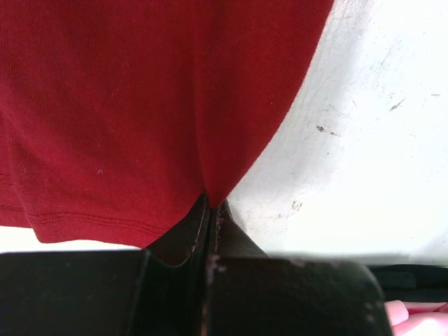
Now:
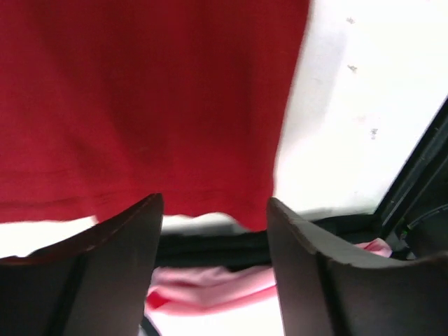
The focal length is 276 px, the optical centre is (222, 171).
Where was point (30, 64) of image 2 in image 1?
[132, 34]
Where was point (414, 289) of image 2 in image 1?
on the gripper
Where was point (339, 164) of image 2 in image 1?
[441, 208]
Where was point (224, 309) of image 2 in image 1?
out of view
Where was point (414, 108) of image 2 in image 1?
out of view
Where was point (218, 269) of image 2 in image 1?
hidden
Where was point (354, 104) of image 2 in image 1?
out of view
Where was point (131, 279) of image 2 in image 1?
on the gripper
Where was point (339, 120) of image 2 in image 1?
out of view
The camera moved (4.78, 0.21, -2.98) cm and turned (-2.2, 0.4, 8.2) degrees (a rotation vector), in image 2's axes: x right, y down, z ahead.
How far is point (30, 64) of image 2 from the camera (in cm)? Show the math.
In image 1: (132, 34)
Lens distortion: small
With the camera's turn undone = (132, 34) rotated by (2.2, -0.4, -8.2) degrees = (108, 35)
Disparity in x = 108 - 30 = 78 px
Pixels from centre = 108 - 222 = -114 px
Depth = (focal length × move right - pixels from centre × move ahead) / disparity = (276 × 4.78 - (-114) × (-2.98)) / 78 = (1319.28 - 339.72) / 78 = 979.56 / 78 = 12.6 cm
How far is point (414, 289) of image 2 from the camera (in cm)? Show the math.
In image 1: it moves with the camera, so can't triangulate
Depth ≈ 3.6 cm
